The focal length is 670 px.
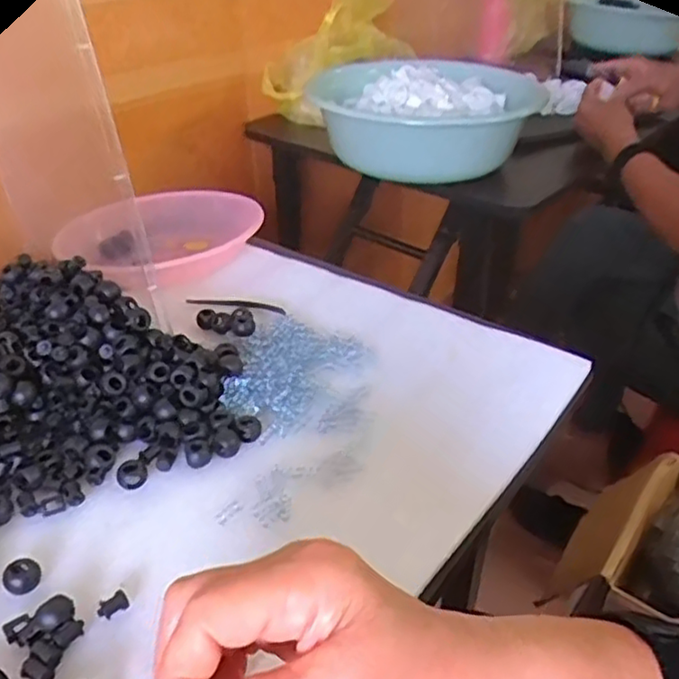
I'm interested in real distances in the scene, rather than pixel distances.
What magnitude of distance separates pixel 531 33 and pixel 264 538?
3.583ft

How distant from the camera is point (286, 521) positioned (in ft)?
1.252

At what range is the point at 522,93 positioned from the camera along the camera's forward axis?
2.684 ft

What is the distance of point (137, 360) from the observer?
44.8 centimetres

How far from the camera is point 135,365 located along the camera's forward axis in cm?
44.7

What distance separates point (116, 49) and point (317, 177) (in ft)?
1.217

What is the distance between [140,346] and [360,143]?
45.9 centimetres

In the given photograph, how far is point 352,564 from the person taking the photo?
241 millimetres

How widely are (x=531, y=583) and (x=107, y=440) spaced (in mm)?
1128

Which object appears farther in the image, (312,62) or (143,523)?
(312,62)

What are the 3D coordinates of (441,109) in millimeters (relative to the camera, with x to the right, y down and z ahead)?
(123, -277, 803)

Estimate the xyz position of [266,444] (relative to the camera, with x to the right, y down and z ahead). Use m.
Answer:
(-0.047, 0.067, 0.428)

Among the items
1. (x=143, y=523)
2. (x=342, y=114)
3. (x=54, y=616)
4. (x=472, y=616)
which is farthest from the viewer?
(x=342, y=114)

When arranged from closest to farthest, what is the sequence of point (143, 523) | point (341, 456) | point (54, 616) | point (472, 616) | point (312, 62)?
1. point (472, 616)
2. point (54, 616)
3. point (143, 523)
4. point (341, 456)
5. point (312, 62)

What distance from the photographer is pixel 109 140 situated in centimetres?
41.1

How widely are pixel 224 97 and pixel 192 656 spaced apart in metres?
0.872

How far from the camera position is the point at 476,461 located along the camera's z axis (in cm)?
44.7

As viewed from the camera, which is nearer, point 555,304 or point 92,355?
point 92,355

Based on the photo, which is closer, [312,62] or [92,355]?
[92,355]

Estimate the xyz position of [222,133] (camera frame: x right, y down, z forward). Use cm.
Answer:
(-17.4, -30.7, 99.3)

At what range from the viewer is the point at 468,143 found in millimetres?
740

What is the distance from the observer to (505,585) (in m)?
1.327

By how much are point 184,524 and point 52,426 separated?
0.113m
